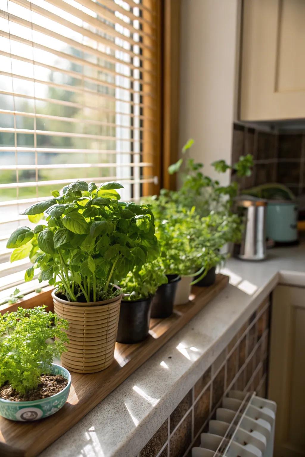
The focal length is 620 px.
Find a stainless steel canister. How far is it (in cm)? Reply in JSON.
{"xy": [252, 229], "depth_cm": 205.8}
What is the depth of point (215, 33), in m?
2.03
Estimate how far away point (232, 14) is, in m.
1.99
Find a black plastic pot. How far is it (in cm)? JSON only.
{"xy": [134, 321], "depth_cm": 133.3}
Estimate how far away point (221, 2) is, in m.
2.01
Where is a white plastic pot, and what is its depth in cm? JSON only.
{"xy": [183, 290], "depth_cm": 156.9}
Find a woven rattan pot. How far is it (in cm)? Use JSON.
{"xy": [89, 332], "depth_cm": 120.6}
